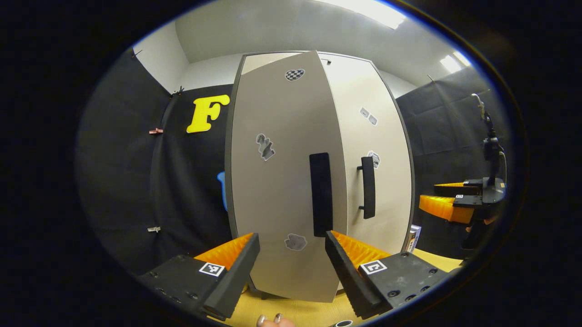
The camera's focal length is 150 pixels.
Distance of pixel (383, 71) relative to pixel (206, 174) in inches? -> 95.3
Pixel (375, 254) or pixel (383, 71), farther from camera? -> pixel (383, 71)
the camera and pixel (208, 157) less than 10 inches apart? -> no
If I drew a straight line from pixel (208, 157) to pixel (333, 66), how long would it be in inches? -> 32.2
Between pixel (218, 69) and pixel (333, 66), what's closest to the camera? -> pixel (333, 66)
From the camera, how far is pixel (268, 56) in inches? -> 15.5
